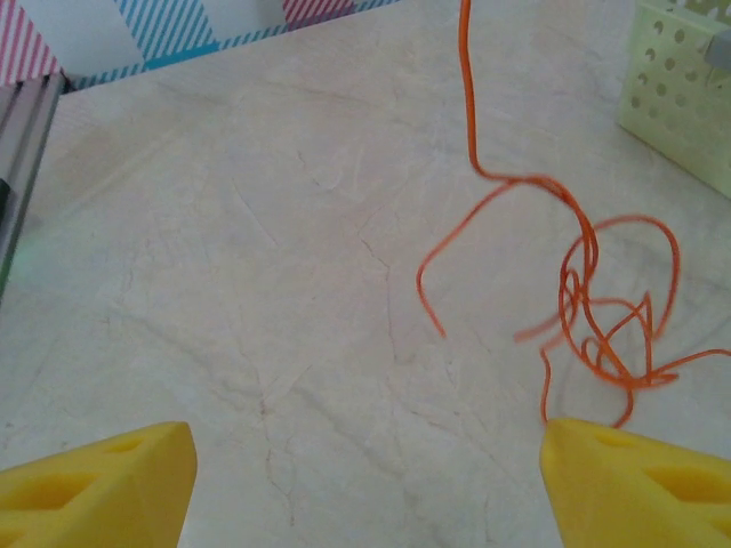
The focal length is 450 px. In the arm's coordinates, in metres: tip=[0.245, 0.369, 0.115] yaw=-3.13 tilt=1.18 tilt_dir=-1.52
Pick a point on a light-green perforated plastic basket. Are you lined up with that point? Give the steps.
Light-green perforated plastic basket: at (676, 96)
Where the gripper would land, going straight down: (395, 544)
Error right in the image ≈ 0.175 m
Error up in the image ≈ 0.208 m
Image right, in the arm's axes = (cos(yaw), sin(yaw)) = (cos(-3.13), sin(-3.13)) = (-1.000, -0.012)
Image up, in the arm's axes = (-sin(yaw), cos(yaw)) = (0.012, -1.000)
Move = error right × image right + error up × image up = 0.175 × (-1.000, -0.012) + 0.208 × (0.012, -1.000) = (-0.173, -0.210) m
New position = tip + move = (0.245, 0.369) + (-0.173, -0.210) = (0.072, 0.159) m
Distance to move = √((-0.173)² + (-0.210)²) = 0.272 m
Lined up (within 0.02 m)? 0.272 ≥ 0.02, so no
